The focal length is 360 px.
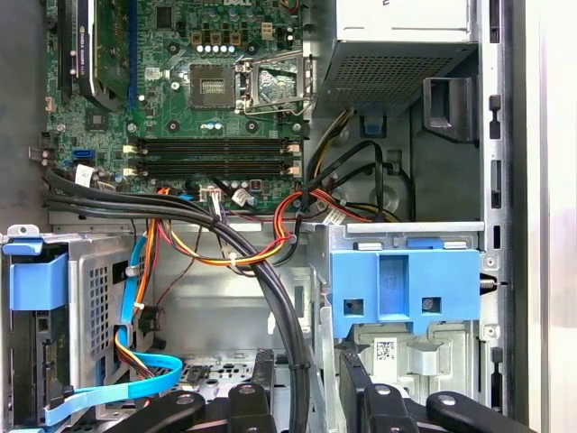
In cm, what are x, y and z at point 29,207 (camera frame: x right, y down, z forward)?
(-23.3, -1.1, 31.6)

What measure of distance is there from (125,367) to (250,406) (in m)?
0.231

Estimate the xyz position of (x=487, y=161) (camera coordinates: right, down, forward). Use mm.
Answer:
(110, -33, 197)

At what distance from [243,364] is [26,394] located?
186mm

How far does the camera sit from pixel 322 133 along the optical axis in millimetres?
353

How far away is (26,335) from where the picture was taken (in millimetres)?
201

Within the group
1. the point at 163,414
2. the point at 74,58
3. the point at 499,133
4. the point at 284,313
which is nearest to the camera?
the point at 163,414

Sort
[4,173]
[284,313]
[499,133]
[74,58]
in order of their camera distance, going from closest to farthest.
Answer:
[499,133]
[284,313]
[4,173]
[74,58]

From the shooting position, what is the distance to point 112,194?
0.877 ft

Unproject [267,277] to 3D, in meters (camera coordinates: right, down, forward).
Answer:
(-0.015, 0.040, 0.251)

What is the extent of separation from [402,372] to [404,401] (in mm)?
100

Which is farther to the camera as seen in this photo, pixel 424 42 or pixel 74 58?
pixel 74 58

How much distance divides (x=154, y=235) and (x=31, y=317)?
101 mm

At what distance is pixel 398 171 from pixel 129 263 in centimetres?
26.0

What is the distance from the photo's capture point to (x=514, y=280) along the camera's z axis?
194 mm

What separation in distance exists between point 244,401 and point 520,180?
0.180m

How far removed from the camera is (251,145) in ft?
1.106

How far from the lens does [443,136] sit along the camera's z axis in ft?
0.682

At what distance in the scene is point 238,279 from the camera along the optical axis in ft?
1.177

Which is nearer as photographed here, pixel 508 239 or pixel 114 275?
pixel 508 239

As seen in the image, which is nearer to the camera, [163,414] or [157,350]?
[163,414]

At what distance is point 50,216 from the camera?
0.342 meters

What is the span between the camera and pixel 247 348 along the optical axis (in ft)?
1.177
